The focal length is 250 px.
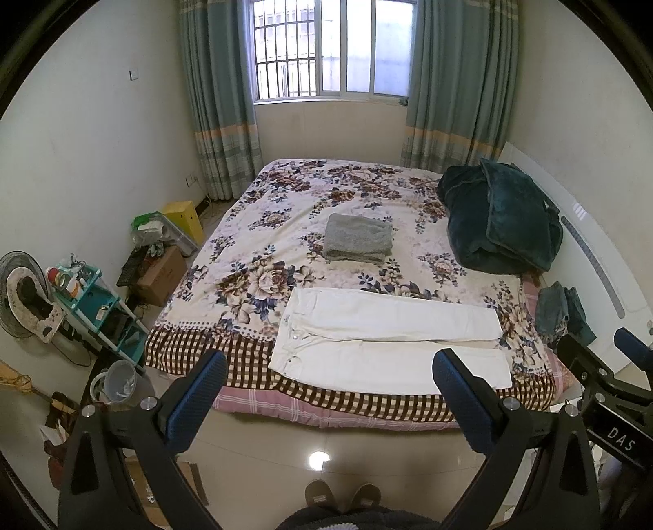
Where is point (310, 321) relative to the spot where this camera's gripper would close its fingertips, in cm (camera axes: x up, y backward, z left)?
(-12.4, -73.1, 6.5)

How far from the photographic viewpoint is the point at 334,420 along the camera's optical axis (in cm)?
69.7

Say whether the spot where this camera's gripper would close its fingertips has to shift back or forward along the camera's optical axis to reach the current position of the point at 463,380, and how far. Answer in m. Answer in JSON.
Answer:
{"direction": "back", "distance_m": 0.033}

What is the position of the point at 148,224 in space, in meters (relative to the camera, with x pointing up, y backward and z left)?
(0.360, -1.384, 1.257)

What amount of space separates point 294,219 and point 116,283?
1261mm

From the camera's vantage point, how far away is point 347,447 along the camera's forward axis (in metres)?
0.942

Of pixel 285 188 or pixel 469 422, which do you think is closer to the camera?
pixel 469 422

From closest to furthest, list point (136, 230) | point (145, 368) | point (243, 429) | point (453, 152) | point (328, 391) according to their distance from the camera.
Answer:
point (328, 391) < point (243, 429) < point (145, 368) < point (136, 230) < point (453, 152)

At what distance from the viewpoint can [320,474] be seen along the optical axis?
85.3 centimetres

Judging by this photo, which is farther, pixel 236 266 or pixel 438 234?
pixel 438 234

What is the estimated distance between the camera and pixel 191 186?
2.074m

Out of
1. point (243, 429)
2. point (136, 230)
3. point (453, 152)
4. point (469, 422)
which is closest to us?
point (469, 422)

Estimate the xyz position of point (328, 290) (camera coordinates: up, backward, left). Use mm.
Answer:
(-56, -971, 4)

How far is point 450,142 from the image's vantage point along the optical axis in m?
1.680

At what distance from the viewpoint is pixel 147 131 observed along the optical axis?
130.3 cm

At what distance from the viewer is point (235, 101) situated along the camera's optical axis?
1597 mm

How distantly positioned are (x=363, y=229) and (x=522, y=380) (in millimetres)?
943

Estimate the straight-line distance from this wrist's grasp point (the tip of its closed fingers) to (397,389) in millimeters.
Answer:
680

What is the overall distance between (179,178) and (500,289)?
2.536 meters

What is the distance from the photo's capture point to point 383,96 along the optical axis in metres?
1.680

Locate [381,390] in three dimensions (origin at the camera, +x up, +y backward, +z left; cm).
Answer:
(-34.7, -69.5, -15.7)

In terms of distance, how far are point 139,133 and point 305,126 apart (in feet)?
4.520

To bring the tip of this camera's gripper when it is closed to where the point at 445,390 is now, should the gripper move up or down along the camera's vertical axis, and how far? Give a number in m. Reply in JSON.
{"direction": "down", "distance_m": 0.025}

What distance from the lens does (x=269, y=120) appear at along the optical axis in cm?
184.1

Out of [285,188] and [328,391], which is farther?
[285,188]

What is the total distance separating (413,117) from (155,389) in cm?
256.8

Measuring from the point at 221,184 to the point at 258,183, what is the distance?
0.873 meters
